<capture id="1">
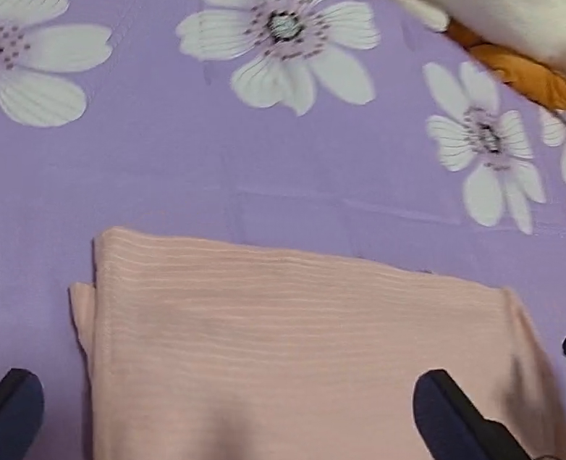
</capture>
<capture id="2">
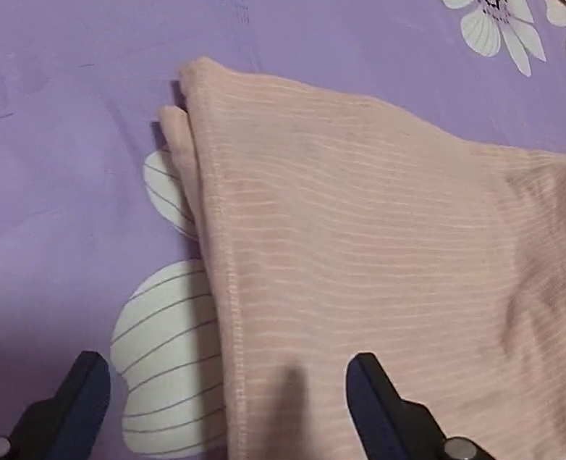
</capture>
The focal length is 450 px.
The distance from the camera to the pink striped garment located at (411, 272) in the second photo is 22.5 cm.
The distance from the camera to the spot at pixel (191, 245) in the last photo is 18.8 cm.
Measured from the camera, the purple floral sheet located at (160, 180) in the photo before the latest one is 29.1 cm away.
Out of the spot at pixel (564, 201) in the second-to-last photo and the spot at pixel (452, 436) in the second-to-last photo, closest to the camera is the spot at pixel (452, 436) in the second-to-last photo.
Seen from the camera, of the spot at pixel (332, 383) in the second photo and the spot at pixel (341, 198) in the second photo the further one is the spot at pixel (341, 198) in the second photo.
